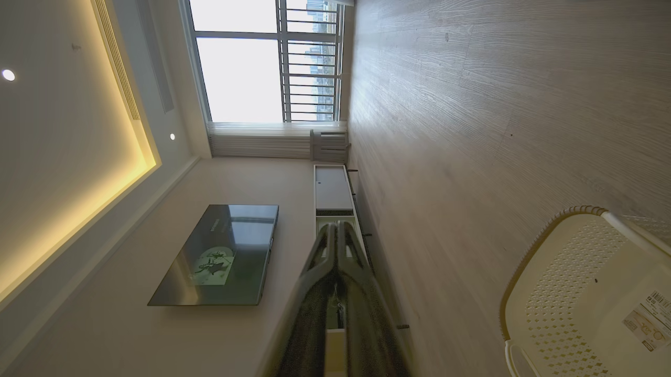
[request] The low white cabinet located at (332, 189) nearer to the lens than the spot at (107, 62)?
[reply] Yes.
[request] How far does the camera sit from the spot at (217, 248)? Measure in feet. Just the number.
[reply] 6.8
[request] What's the distance from my viewpoint to the wall-mounted flat television located at (220, 256)? Measure in feet. Just the number.
[reply] 6.6
[request] Looking at this photo, is the spot at (573, 91) farther from the camera than the spot at (258, 310)?
[reply] No.
[request] From the camera, how far is the spot at (111, 225)? Measure in feet. Just the number.
[reply] 7.9
[request] Say the depth of the spot at (356, 102). Measure in feet. Just the number.
[reply] 9.7
[request] How far is the spot at (319, 30) from me, looking through this camera? Measure in feet. Just the number.
[reply] 11.2
